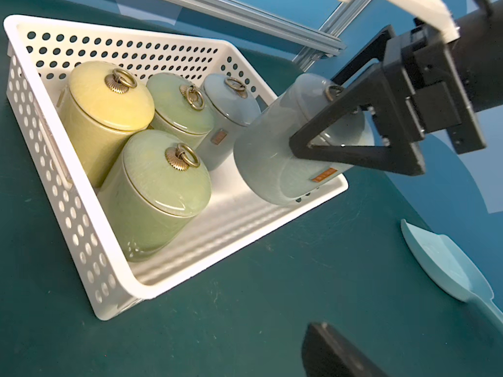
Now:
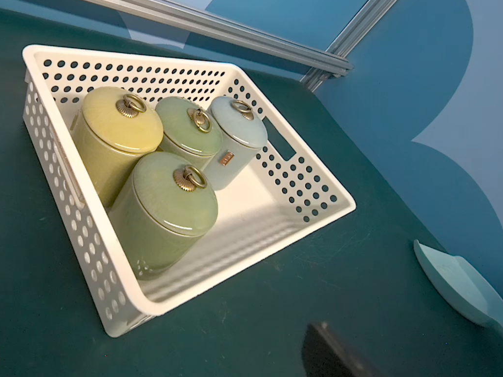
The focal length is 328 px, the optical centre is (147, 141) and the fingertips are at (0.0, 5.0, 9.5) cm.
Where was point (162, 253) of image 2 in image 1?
[154, 234]
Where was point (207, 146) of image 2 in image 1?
[200, 124]
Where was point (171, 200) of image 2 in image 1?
[162, 180]
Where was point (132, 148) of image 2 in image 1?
[122, 126]
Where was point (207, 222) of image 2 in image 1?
[200, 203]
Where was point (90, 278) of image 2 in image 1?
[79, 260]
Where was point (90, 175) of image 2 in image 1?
[78, 154]
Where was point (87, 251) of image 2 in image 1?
[76, 233]
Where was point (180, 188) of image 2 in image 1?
[172, 167]
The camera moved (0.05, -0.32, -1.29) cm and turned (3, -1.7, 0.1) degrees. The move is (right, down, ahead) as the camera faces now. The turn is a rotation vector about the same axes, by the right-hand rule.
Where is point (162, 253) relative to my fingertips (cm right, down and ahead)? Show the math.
In image 1: (154, 234)
Lens distortion: small
Corrected for the turn = (154, 234) rotated by (-3, 1.7, -0.1) degrees = (164, 253)
Shift in x = 164 - 162 = 2 px, too small to triangulate
Estimated depth ≈ 26.1 cm
Right of the camera ≈ 1.2 cm
Down from the camera ≈ 8.2 cm
Offset = (right, down, depth) - fingertips = (1.2, 8.2, 26.1) - (0.0, 5.0, 9.5) = (1.2, 3.2, 16.6) cm
Is that point where the fingertips would close? no
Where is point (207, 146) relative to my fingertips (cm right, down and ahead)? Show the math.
In image 1: (200, 124)
Lens distortion: small
Corrected for the turn = (200, 124) rotated by (-3, 1.7, -0.1) degrees = (210, 141)
Shift in y = 141 - 146 = -5 px, too small to triangulate
Estimated depth ≈ 31.6 cm
Right of the camera = (x - centre x) · depth / focal length = (207 - 147) · 31.6 / 328 = 5.8 cm
Down from the camera = (y - centre y) · depth / focal length = (146 - 141) · 31.6 / 328 = 0.5 cm
Offset = (right, down, depth) - fingertips = (5.8, 0.5, 31.6) - (0.0, 5.0, 9.5) = (5.8, -4.5, 22.1) cm
Is that point where the fingertips would close? no
